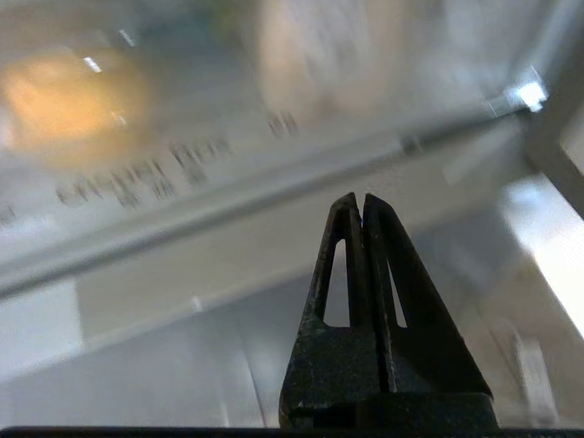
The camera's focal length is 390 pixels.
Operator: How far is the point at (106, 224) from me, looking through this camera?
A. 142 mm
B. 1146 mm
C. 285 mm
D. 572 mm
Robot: C.
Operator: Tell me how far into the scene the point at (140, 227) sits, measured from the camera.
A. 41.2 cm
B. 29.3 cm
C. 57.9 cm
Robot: B.
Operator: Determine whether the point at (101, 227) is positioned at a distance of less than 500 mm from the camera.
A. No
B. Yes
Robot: B.
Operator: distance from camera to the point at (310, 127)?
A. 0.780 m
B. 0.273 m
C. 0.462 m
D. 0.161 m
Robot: B.
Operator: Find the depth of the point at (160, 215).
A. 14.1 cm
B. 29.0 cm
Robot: B.
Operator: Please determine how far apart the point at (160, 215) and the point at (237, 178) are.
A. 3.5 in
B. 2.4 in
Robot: B.
